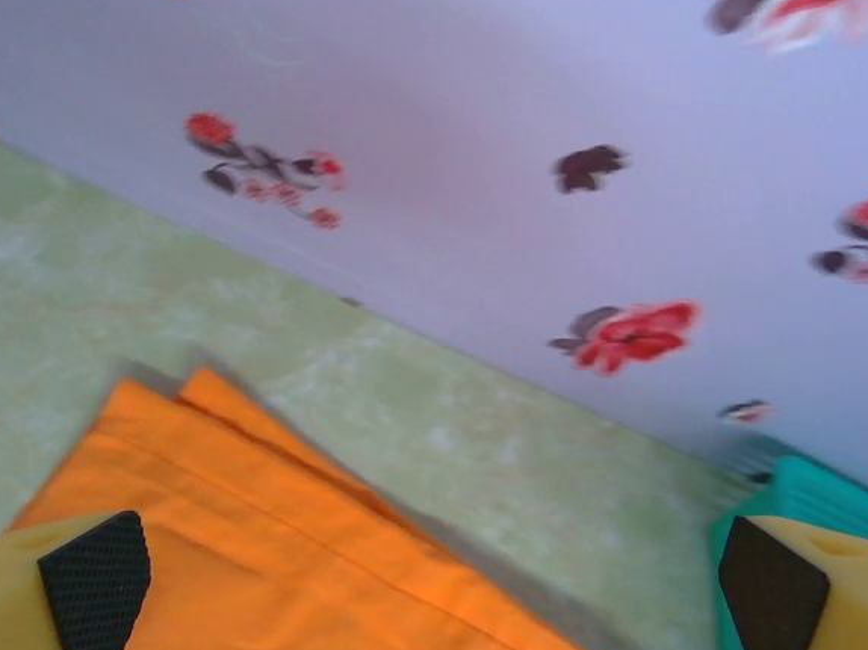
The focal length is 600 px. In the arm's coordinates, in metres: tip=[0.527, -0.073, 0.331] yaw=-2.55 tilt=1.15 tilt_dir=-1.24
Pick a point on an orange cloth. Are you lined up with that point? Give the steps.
Orange cloth: pixel (292, 578)
Going straight down, the gripper lands at: (158, 633)
Error right in the image ~ 0.068 m
Error up in the image ~ 0.034 m
Image right, in the arm's axes = (cos(yaw), sin(yaw)) = (cos(-2.55), sin(-2.55)) = (-0.830, -0.558)
Image up, in the arm's axes = (-sin(yaw), cos(yaw)) = (0.558, -0.830)
Move = error right * image right + error up * image up = 0.068 * (-0.830, -0.558) + 0.034 * (0.558, -0.830) = (-0.037, -0.066) m
Target = tip + move = (0.527, -0.073) + (-0.037, -0.066) = (0.490, -0.139) m
Length of the move = sqrt((-0.037)**2 + (-0.066)**2) = 0.076 m
Lined up (within 0.02 m)? 0.076 >= 0.02, so no
